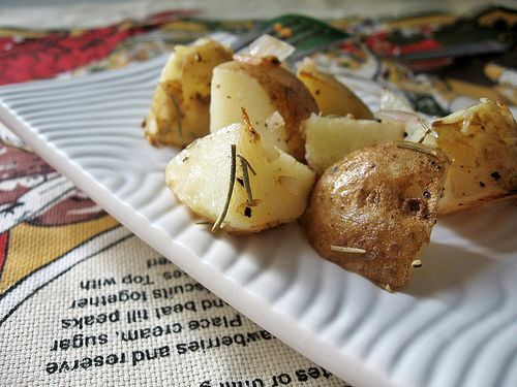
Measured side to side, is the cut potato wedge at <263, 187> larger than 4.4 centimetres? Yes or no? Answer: No
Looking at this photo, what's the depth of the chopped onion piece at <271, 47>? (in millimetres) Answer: 302 millimetres
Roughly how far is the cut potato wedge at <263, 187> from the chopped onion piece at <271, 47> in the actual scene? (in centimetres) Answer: 6.2 centimetres
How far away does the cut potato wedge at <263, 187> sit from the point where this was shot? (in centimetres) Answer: 25.9 centimetres
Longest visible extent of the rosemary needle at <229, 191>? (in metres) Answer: 0.023 metres
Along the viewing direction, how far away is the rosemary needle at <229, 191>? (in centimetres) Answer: 24.8 centimetres
